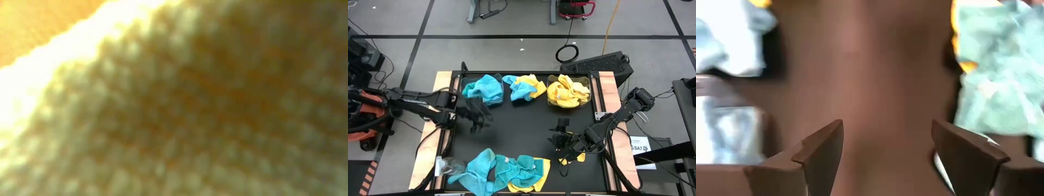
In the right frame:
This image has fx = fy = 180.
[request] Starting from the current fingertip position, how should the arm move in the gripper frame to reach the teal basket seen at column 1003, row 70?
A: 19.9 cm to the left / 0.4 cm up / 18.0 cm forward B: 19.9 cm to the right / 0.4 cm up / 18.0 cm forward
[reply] B: 19.9 cm to the right / 0.4 cm up / 18.0 cm forward
